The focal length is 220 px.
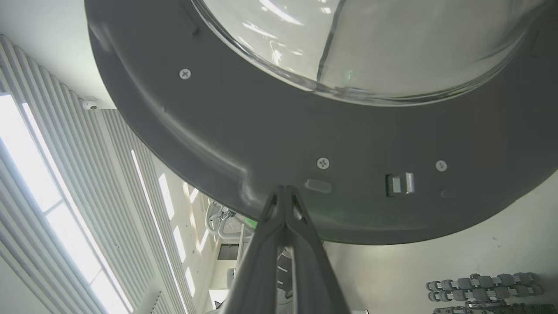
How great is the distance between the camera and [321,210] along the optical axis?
13.8cm
